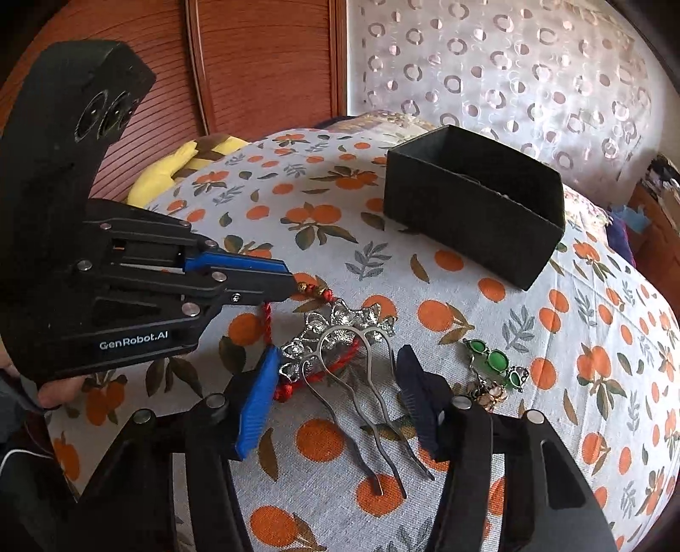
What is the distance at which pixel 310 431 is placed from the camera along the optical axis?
10.6 centimetres

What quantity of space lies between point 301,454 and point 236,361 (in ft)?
0.196

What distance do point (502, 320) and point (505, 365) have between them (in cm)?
3.4

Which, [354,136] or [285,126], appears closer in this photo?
[354,136]

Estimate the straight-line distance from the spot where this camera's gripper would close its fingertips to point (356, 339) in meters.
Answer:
0.013

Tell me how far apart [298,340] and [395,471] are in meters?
0.077

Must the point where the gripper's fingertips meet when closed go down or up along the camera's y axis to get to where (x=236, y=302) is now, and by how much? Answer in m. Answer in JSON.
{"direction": "up", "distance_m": 0.029}

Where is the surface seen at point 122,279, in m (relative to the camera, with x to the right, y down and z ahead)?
(-0.076, -0.003, 0.068)

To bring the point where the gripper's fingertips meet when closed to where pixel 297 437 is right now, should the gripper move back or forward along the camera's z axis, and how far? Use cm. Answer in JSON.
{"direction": "back", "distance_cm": 2.5}

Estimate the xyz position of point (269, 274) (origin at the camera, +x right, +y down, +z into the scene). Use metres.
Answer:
(-0.035, -0.006, 0.130)

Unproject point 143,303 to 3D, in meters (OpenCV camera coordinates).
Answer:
(-0.067, 0.006, 0.072)

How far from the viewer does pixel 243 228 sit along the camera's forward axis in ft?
0.653

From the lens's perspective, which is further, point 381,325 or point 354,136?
point 354,136

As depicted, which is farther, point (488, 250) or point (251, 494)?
point (488, 250)

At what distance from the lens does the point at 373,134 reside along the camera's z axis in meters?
0.957

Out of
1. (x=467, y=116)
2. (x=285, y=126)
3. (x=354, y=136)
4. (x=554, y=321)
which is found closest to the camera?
(x=554, y=321)

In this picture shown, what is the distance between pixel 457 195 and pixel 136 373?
0.230 metres

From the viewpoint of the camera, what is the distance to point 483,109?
135.0 cm

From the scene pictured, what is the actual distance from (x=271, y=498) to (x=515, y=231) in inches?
7.56

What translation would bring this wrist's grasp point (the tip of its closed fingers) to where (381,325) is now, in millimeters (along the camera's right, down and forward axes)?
(21, -16, 4)

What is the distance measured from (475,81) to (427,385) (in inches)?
82.40

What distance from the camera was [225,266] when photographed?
118 millimetres

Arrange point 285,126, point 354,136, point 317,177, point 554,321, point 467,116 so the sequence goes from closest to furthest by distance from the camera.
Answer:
point 554,321 < point 317,177 < point 354,136 < point 285,126 < point 467,116

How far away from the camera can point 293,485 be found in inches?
3.51

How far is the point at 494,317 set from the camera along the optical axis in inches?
5.49

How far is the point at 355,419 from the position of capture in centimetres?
10.9

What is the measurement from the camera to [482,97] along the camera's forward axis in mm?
1286
